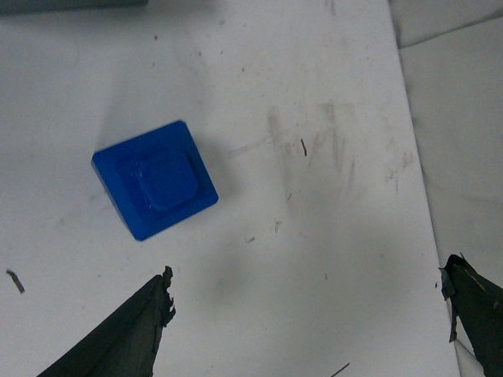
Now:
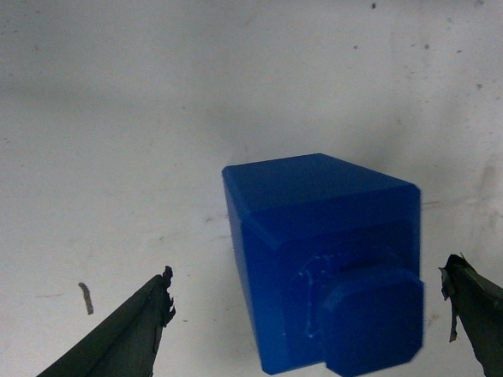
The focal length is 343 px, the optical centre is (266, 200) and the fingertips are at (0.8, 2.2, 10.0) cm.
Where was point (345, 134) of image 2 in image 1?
[167, 118]
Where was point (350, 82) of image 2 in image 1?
[158, 86]
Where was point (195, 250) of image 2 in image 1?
[90, 222]
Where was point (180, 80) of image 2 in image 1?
[40, 109]
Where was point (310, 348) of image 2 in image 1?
[152, 213]
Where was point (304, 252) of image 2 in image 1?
[129, 163]
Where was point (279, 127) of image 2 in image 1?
[121, 123]
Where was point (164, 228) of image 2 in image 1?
[60, 212]
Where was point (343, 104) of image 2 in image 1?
[159, 100]
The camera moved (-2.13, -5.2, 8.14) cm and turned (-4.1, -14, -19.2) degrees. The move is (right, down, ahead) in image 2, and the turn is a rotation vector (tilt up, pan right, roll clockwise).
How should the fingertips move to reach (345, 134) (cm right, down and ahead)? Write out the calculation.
Match in image 1: (167, 118)
Lens distortion: small
With the camera's turn undone = (167, 118) rotated by (4.1, 14, 19.2) degrees = (287, 81)
Disparity in x = 287 - 345 = -58 px
Pixels from centre = 287 - 266 = 21 px
Depth = (focal length * move right - pixels from centre * move ahead) / disparity = (343 * (-2.13) - 21 * 8.14) / (-58) = (-730.59 - 170.94) / (-58) = -901.53 / (-58) = 15.5 cm
Right of the camera = (x - centre x) * depth / focal length = (345 - 266) * 15.5 / 343 = 3.6 cm
Down from the camera = (y - centre y) * depth / focal length = (134 - 200) * 15.5 / 343 = -3.0 cm
From the fingertips = (right, down, depth) - fingertips = (3.6, -3.0, 15.5) - (0.8, 2.2, 10.0) = (2.8, -5.2, 5.5) cm
Between the fingers? no
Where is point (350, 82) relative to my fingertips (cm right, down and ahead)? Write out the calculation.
Match in image 1: (158, 86)
Lens distortion: small
With the camera's turn undone = (158, 86) rotated by (4.1, 14, 19.2) degrees = (289, 47)
Disparity in x = 289 - 350 = -61 px
Pixels from centre = 289 - 266 = 23 px
Depth = (focal length * move right - pixels from centre * move ahead) / disparity = (343 * (-2.13) - 23 * 8.14) / (-61) = (-730.59 - 187.22) / (-61) = -917.81 / (-61) = 15.0 cm
Right of the camera = (x - centre x) * depth / focal length = (350 - 266) * 15.0 / 343 = 3.7 cm
Down from the camera = (y - centre y) * depth / focal length = (82 - 200) * 15.0 / 343 = -5.2 cm
From the fingertips = (right, down, depth) - fingertips = (3.7, -5.2, 15.0) - (0.8, 2.2, 10.0) = (2.9, -7.4, 5.0) cm
Between the fingers? no
